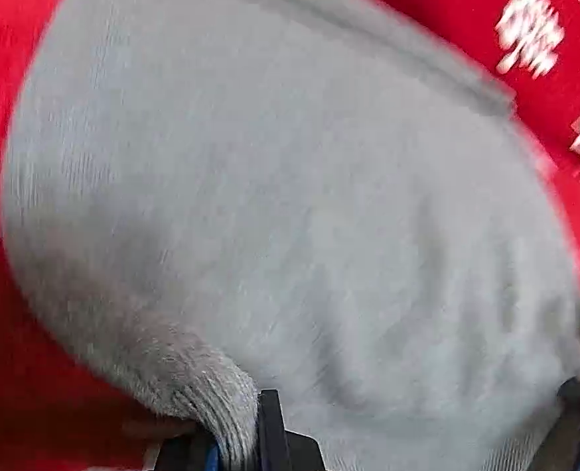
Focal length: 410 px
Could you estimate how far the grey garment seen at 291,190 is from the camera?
15.7 cm.

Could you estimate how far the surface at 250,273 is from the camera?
13.6 cm.

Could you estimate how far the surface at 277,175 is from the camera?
15.7 cm.

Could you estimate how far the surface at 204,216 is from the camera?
13.6 cm.

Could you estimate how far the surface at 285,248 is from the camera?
14.5 cm.

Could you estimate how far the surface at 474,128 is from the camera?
29.5 cm.

